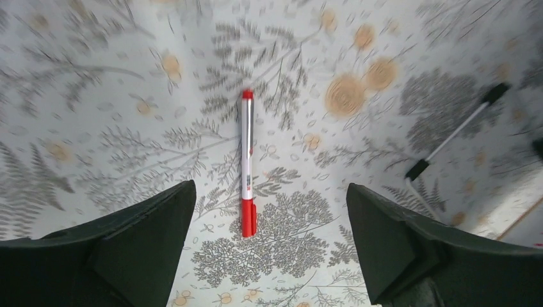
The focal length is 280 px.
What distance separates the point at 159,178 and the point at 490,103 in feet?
1.14

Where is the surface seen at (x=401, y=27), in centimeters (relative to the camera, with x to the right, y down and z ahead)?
(11.9, -11.9, 25.2)

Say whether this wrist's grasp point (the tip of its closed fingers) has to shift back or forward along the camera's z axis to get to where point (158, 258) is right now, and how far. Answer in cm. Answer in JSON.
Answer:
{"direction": "back", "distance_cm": 4.3}

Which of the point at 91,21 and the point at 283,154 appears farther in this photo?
the point at 283,154

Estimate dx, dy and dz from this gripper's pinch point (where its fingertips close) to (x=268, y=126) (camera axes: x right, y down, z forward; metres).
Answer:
(-0.002, -0.046, 0.104)

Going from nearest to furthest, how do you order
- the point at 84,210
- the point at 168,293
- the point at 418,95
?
the point at 168,293
the point at 84,210
the point at 418,95

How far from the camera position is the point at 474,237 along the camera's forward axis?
84mm

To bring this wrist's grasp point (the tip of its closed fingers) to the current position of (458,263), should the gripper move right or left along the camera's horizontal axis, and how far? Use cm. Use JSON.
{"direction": "right", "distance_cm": 4.3}

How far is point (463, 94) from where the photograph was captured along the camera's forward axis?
0.940ft

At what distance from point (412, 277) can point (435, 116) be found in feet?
0.84

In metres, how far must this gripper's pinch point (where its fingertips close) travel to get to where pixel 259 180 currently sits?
0.12

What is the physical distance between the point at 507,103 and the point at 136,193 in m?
0.40

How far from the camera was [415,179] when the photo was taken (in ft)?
1.00

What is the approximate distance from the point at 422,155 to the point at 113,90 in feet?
1.00

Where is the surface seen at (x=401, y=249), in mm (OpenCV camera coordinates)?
(40, 29, 86)

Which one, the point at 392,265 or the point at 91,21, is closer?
the point at 392,265

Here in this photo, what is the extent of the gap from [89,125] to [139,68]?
6.3 cm

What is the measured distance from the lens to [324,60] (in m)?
0.25

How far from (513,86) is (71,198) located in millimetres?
456

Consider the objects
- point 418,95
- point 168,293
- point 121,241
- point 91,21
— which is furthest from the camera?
point 418,95

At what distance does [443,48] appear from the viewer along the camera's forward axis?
0.876 ft

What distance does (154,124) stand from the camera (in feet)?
0.76

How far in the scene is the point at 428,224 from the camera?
0.294 ft

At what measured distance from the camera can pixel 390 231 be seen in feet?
0.31

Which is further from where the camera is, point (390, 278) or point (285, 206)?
point (285, 206)

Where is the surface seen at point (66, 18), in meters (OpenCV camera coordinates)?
(-0.151, -0.101, 0.199)

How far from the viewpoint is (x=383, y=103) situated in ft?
0.89
